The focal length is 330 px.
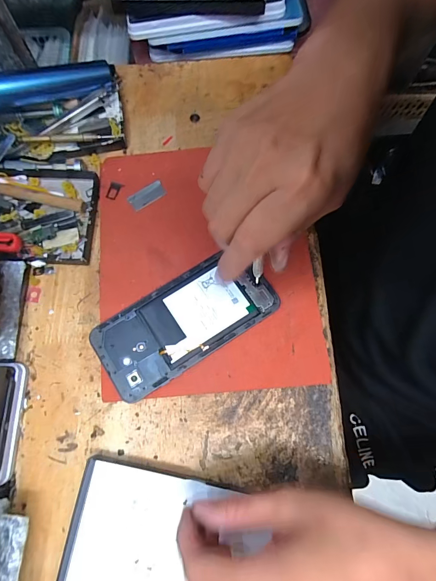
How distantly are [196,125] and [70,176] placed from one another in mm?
147

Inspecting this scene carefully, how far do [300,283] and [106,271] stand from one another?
0.619 ft

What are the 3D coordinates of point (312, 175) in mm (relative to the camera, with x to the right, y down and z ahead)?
(50, -60, 184)

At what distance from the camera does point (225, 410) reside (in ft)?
0.938

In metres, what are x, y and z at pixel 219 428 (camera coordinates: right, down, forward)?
(0.001, 0.121, 0.281)

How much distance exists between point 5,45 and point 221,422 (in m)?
0.425

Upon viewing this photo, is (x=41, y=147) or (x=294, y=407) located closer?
(x=294, y=407)

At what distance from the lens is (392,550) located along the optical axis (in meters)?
0.174

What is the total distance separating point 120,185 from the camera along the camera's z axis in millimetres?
347

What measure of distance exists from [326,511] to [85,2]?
708 millimetres

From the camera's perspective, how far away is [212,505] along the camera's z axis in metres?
0.215

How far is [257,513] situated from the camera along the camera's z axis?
20.0 cm

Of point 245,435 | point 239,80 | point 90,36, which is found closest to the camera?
point 245,435

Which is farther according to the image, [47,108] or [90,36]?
[90,36]

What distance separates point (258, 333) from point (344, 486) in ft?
0.467

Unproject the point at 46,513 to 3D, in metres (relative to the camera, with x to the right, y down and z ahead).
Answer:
(-0.142, 0.186, 0.256)

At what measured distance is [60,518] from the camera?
25.4 cm

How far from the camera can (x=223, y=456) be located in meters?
0.274

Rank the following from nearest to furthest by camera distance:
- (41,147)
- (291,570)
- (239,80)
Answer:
(291,570)
(41,147)
(239,80)

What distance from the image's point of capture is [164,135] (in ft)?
1.222

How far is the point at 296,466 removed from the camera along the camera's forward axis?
27.2 centimetres

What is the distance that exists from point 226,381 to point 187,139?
0.261m

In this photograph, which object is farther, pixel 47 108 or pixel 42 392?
pixel 47 108
